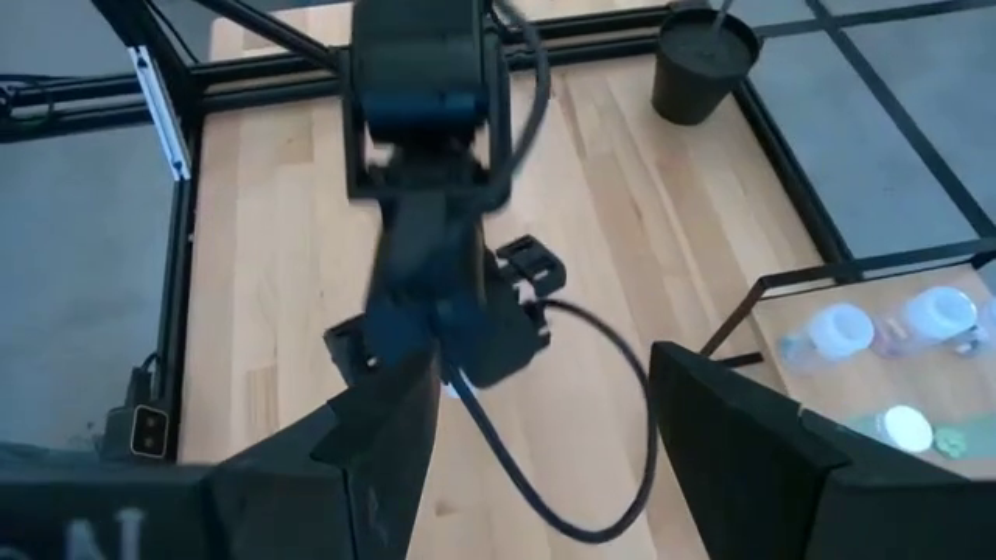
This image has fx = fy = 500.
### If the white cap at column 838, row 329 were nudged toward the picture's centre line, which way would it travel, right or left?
Left.

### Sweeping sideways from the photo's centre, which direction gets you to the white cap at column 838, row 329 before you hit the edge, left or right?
Right.

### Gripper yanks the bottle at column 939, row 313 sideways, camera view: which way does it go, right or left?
Left.

